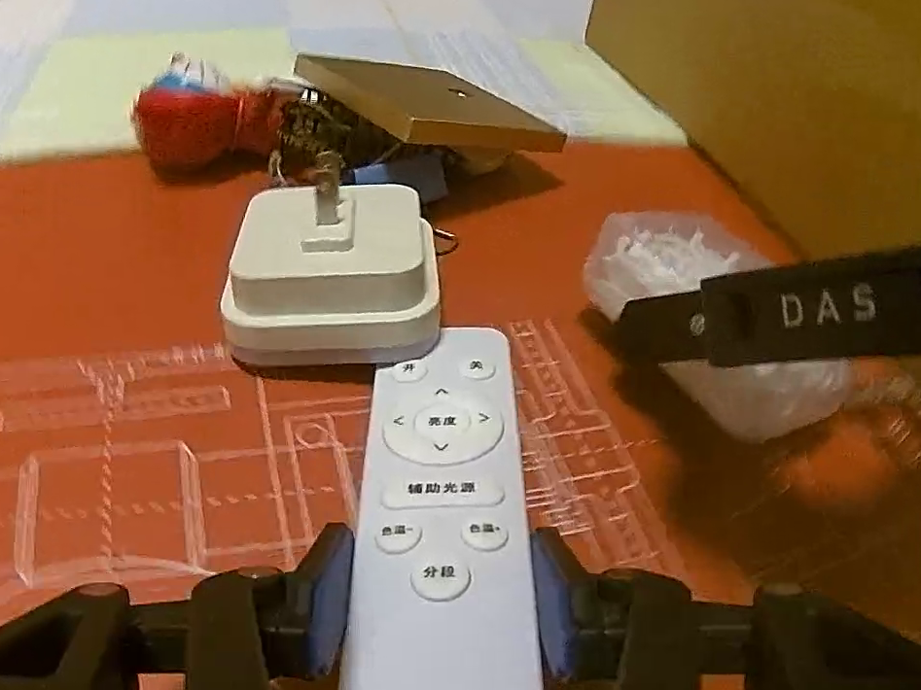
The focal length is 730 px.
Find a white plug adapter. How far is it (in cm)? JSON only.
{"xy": [334, 280], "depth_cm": 18.9}
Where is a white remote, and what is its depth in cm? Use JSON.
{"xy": [442, 518], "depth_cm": 14.9}
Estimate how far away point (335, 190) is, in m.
0.202
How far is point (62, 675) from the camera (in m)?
0.068
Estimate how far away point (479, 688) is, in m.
0.114
